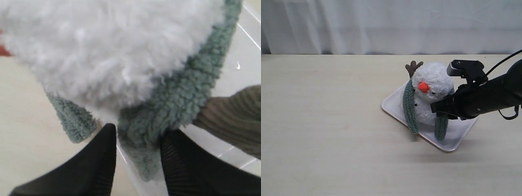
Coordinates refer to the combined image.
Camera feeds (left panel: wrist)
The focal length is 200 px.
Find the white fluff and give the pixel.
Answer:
(114, 49)

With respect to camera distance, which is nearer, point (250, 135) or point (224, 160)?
point (250, 135)

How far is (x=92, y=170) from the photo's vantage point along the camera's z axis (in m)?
0.07

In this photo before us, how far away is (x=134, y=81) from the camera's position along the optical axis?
0.08 m

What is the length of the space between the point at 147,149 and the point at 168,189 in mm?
24

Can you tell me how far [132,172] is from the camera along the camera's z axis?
206 millimetres

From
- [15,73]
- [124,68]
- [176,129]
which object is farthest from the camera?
[15,73]

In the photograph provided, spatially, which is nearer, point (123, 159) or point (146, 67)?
point (146, 67)

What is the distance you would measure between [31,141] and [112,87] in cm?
20.7

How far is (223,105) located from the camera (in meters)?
0.09

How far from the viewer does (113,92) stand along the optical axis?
0.08 meters

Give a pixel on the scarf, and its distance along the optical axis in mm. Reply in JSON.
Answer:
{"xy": [179, 102], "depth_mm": 98}

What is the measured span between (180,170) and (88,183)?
0.120 feet

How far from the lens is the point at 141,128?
0.348 ft

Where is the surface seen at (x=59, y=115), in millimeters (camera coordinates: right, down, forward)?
(-63, 23, 180)

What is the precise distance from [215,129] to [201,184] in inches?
1.92

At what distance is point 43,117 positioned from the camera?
0.811 ft

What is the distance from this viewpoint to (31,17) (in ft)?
0.20

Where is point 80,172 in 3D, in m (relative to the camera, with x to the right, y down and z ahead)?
(-0.017, 0.027, 0.067)
